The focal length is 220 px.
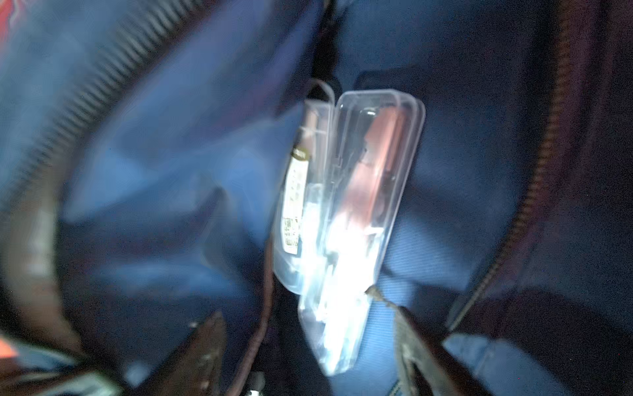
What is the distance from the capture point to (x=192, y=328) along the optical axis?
0.127m

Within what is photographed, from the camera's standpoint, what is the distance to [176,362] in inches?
2.52

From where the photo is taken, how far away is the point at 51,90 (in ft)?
0.175

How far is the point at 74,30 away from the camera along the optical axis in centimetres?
5.0

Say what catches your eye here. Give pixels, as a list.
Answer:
- clear plastic case (342,212)

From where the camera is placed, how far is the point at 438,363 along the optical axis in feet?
0.207

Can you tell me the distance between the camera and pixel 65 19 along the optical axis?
0.049 metres

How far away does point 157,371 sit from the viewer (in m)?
0.062
